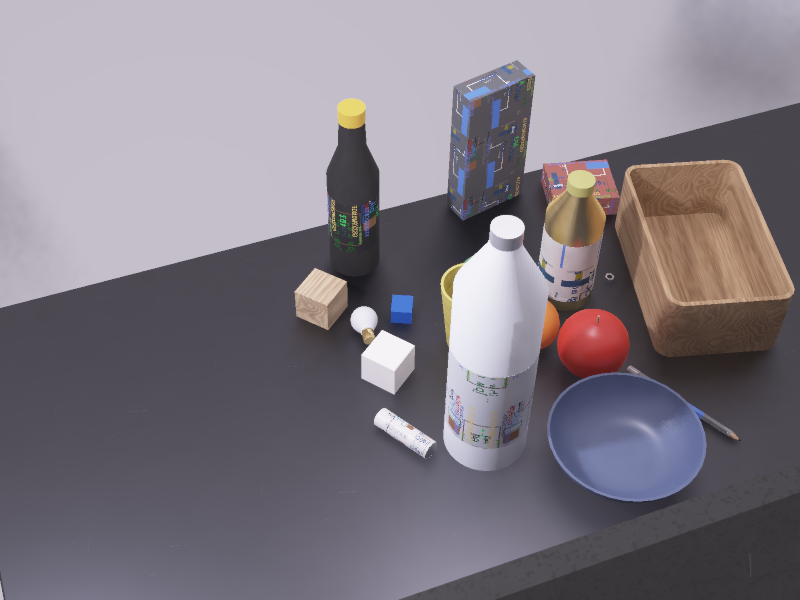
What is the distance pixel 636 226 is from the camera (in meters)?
1.42

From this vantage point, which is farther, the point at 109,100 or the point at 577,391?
the point at 109,100

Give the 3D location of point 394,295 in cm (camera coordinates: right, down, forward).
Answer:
(-0.6, -0.5, 140.3)

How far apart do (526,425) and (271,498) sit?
0.27 meters

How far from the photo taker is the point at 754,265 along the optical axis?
142.5 cm

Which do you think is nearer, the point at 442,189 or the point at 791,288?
the point at 791,288

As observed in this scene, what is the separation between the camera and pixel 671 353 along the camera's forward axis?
1366 mm

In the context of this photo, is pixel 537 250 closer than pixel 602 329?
No

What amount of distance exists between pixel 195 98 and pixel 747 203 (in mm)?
1514

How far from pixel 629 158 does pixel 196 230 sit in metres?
1.04

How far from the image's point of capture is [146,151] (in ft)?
8.27

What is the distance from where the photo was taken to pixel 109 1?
113.50 inches

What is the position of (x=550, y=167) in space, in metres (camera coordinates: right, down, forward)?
(0.191, -0.168, 1.539)

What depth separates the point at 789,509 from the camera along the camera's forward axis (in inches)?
30.58

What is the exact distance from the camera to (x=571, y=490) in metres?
1.25

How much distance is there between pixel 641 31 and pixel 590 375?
170.9cm

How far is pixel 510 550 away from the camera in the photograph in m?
1.20

